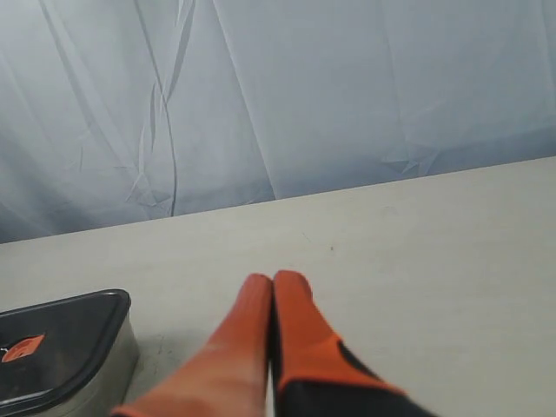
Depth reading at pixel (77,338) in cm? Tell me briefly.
I'd estimate 39.5 centimeters.
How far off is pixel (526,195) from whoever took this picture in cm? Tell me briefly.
Pixel (526,195) sits about 54.3 centimeters away.
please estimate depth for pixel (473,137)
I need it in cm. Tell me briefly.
I'd say 70.6 centimeters.
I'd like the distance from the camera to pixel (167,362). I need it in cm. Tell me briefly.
Maybe 42.2 centimeters.
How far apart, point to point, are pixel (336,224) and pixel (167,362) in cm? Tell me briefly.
I'd say 28.3 centimeters.
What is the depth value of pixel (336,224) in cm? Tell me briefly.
59.3 centimeters, roughly.
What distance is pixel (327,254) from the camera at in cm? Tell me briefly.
53.0 centimeters.
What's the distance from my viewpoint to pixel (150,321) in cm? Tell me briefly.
48.8 centimeters.
